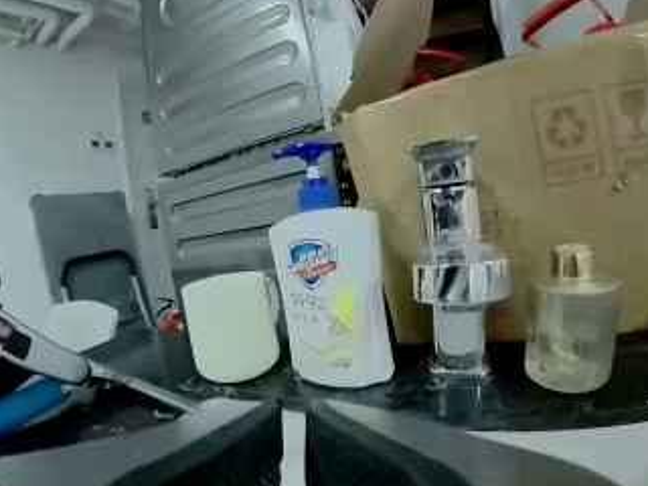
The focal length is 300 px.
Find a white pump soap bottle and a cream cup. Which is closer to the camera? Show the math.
White pump soap bottle: pixel (329, 296), depth ≈ 22.6 cm
Cream cup: pixel (233, 325), depth ≈ 27.6 cm
Depths: 22.6 < 27.6
Closer to the camera: white pump soap bottle
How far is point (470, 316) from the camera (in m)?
0.211
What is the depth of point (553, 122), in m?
0.185
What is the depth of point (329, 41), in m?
0.581
